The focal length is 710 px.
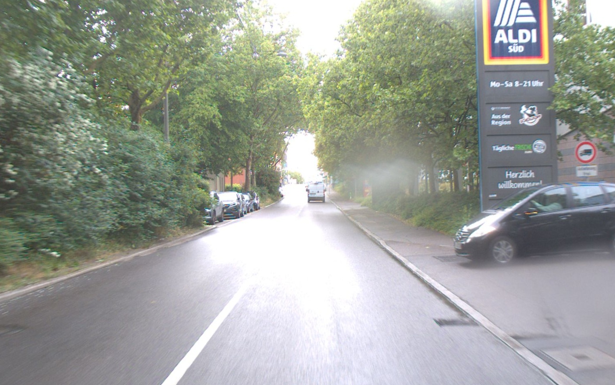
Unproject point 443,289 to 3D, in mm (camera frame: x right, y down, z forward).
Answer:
(2213, 1507, 11375)

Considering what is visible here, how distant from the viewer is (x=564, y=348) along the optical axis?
22.8 feet

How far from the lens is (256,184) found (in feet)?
249

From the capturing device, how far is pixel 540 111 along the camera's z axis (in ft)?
69.4

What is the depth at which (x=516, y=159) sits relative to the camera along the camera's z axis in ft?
69.2

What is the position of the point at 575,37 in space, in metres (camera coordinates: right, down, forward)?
(8.28, -4.55, 21.51)

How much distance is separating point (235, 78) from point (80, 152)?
46.9m

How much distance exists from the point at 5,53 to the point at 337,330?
880cm

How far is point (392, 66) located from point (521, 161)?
22.0 ft

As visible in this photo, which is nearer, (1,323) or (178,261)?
(1,323)

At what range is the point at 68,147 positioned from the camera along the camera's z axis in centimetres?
1387

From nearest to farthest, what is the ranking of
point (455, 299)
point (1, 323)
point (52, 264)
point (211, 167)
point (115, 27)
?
point (1, 323) → point (455, 299) → point (52, 264) → point (115, 27) → point (211, 167)

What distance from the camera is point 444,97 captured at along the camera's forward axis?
85.6ft

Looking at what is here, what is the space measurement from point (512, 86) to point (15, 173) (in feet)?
48.0

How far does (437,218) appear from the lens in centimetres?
2666

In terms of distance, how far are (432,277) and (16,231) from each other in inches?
291

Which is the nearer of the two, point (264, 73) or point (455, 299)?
point (455, 299)

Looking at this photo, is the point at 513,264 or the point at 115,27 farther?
the point at 115,27

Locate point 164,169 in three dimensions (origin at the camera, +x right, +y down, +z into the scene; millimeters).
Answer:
(-4062, -624, 20221)

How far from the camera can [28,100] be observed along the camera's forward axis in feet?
40.1

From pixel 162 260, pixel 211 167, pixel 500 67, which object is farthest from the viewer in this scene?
pixel 211 167

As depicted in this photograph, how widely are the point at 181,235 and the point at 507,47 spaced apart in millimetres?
12645

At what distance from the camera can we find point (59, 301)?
1043 centimetres
